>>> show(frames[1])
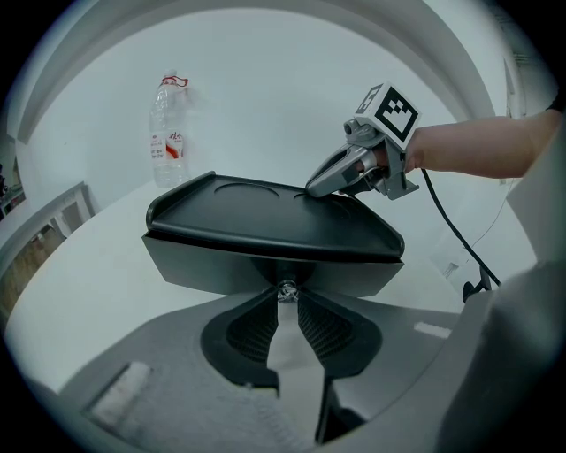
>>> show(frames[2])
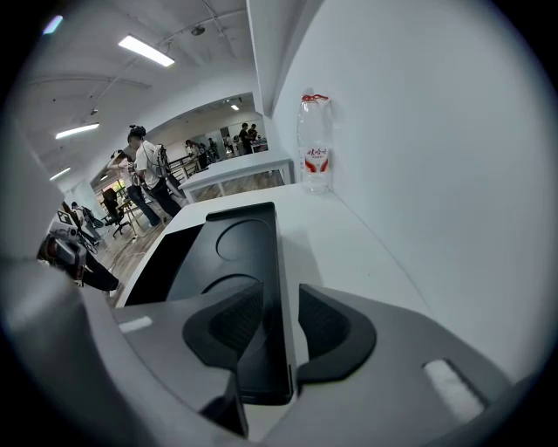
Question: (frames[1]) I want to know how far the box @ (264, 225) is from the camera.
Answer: 12.4 cm

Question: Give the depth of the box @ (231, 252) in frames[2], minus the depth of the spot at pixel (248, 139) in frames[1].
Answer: -15.6 cm

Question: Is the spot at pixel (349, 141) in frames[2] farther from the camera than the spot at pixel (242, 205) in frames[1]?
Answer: yes

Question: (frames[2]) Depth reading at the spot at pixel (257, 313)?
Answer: 9.8 cm

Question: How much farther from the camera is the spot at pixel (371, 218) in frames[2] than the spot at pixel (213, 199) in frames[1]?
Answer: 9.9 cm

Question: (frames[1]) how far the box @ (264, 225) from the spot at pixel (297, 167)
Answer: 30.6 cm

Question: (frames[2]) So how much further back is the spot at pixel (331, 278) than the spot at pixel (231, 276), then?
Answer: 5.0 cm

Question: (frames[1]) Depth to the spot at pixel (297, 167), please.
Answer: 37.3 cm

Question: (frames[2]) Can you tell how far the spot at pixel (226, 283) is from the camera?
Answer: 13.4 cm

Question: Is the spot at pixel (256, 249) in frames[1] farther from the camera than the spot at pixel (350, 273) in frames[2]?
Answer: no

